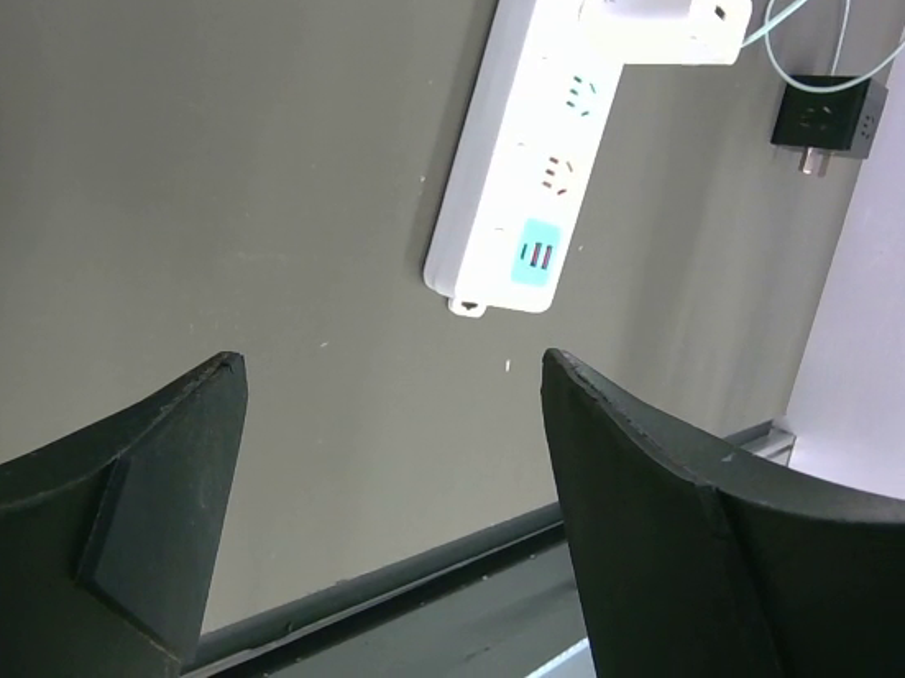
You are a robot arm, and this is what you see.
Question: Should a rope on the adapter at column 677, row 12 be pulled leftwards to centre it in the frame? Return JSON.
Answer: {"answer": "yes"}

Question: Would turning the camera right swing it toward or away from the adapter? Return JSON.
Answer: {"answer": "toward"}

